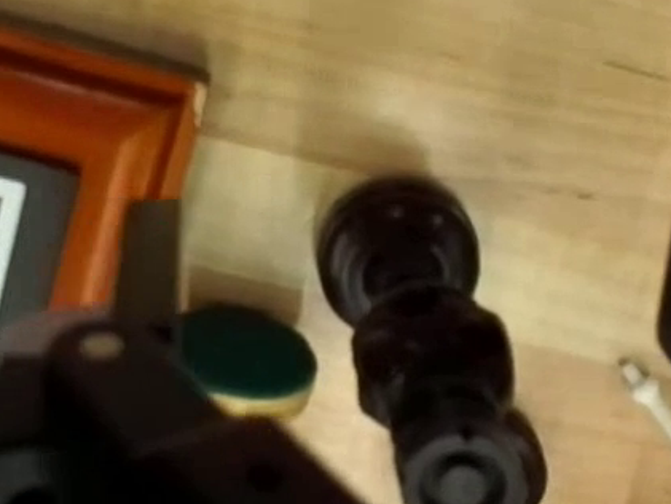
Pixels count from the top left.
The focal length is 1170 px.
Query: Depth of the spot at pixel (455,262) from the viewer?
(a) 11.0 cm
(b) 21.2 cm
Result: (b) 21.2 cm
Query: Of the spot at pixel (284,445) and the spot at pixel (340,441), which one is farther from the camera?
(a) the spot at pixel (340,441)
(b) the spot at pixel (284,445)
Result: (a) the spot at pixel (340,441)
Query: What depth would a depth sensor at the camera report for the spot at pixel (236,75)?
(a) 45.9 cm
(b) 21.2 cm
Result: (b) 21.2 cm
